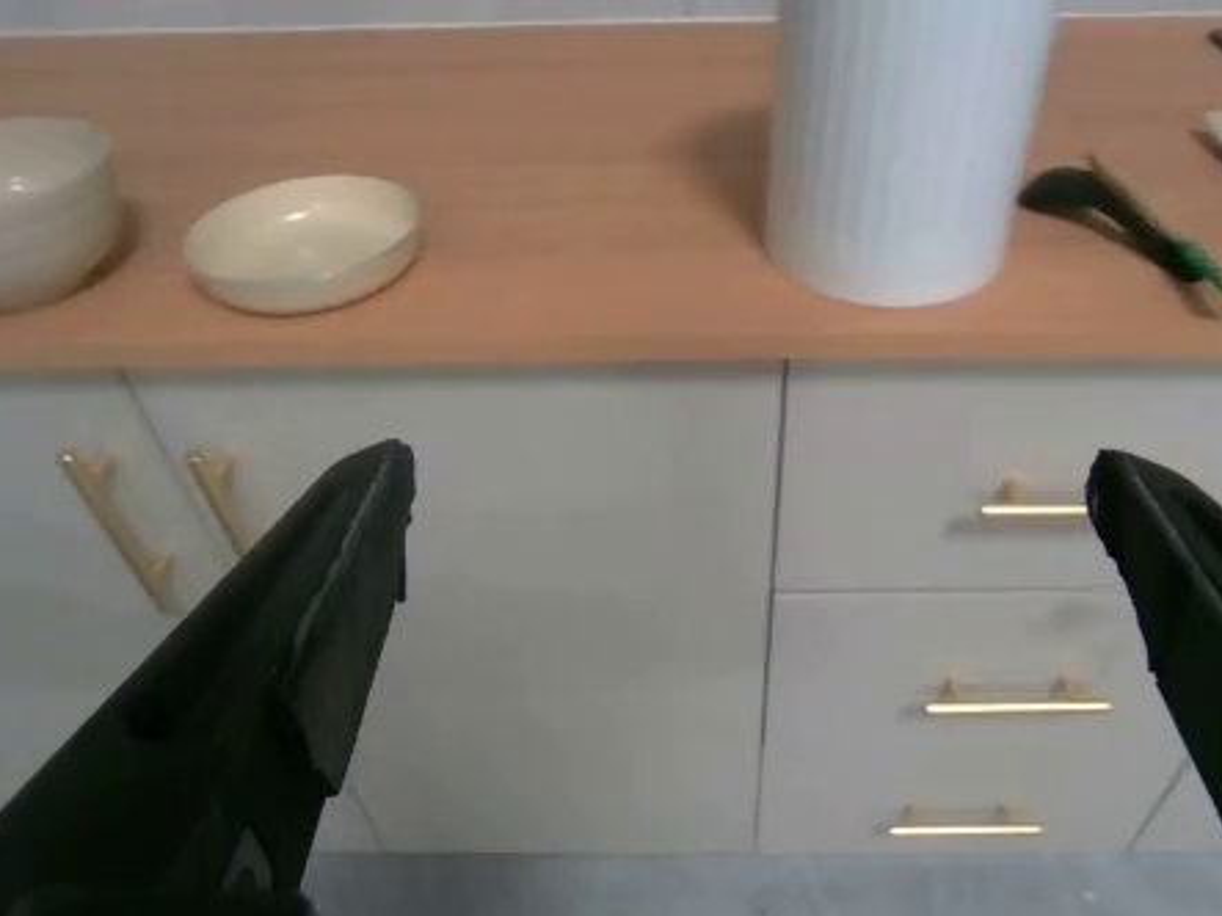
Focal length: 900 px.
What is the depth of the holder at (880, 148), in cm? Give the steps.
Physical size ≈ 13.8 cm
Opposite edges: (770, 142), (1023, 156)
Size in pixels = √((1023 − 770)² + (156 − 142)²) = 253 px
Distance from the camera = focal length × physical size / size in pixels = 900 × 13.8 / 253 = 49.1 cm
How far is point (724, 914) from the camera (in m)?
1.00
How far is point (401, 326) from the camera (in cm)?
50.4
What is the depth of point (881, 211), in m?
0.48
